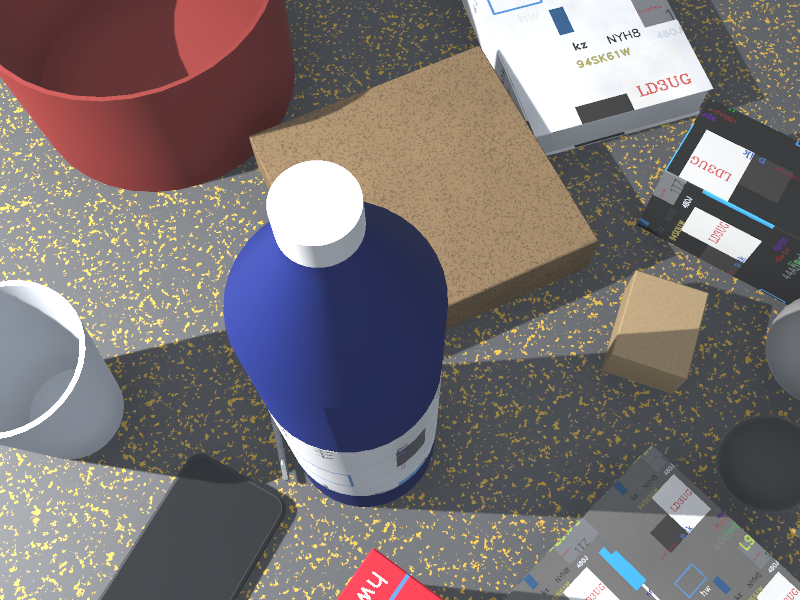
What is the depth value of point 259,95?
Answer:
59.5 centimeters
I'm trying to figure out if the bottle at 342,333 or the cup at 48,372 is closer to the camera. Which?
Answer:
the bottle
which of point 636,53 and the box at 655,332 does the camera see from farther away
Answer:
point 636,53
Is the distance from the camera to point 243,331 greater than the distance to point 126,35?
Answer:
no
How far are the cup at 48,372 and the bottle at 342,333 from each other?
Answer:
33.6 centimeters
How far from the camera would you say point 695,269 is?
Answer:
60.1 centimeters
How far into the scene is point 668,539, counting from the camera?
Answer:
50.5 centimeters
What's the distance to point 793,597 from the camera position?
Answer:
49.3 centimeters
